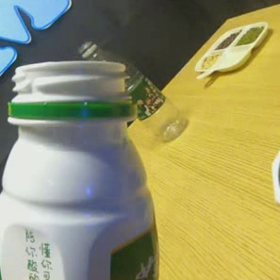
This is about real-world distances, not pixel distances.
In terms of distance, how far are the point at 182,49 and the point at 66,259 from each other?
911mm

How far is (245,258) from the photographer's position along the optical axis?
0.238m

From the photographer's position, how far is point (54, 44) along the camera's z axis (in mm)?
773

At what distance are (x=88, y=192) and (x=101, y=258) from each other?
0.83 inches

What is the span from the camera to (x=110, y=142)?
0.084m

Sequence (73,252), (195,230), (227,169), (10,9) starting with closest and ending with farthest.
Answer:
(73,252) → (195,230) → (227,169) → (10,9)

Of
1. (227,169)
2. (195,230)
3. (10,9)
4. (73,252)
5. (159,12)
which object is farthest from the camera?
(159,12)

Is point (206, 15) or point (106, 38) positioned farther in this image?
point (206, 15)

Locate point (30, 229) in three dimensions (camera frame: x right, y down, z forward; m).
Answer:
(-0.029, 0.027, 0.075)

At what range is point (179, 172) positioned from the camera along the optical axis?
438 mm

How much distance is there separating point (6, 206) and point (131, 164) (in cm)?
3.9

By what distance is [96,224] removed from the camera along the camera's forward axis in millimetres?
76

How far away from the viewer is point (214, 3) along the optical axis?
945 mm

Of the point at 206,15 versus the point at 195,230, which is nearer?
the point at 195,230

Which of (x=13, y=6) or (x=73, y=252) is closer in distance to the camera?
(x=73, y=252)

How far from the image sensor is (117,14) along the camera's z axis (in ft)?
2.748

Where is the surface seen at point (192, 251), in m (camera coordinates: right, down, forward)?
(0.057, 0.125, 0.289)

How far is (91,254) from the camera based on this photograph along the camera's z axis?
7.6 cm

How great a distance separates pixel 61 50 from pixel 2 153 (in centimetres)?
34.9

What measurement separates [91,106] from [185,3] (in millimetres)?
996

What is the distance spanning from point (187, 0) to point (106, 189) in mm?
1020

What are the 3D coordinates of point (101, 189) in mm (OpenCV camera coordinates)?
(-10, 15, 79)

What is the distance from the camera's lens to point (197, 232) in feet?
1.011
